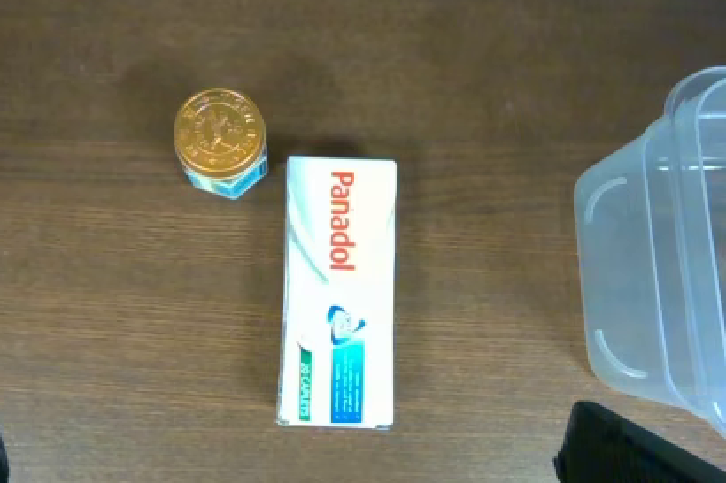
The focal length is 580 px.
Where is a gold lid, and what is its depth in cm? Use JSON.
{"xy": [218, 128], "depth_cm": 24.8}
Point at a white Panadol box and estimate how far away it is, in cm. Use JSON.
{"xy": [335, 372], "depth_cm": 25.2}
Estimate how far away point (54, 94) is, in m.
0.30
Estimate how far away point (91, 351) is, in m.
0.28
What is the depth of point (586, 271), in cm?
28.4
